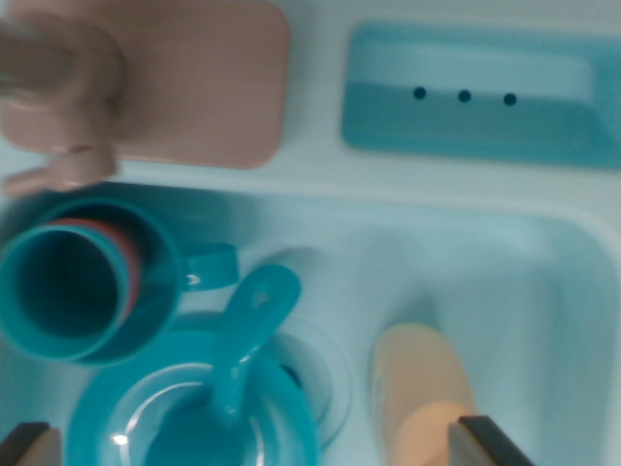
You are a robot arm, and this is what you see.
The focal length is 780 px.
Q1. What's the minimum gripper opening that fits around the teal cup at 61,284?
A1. 6.0 centimetres

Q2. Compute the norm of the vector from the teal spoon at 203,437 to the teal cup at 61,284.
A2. 7.6 centimetres

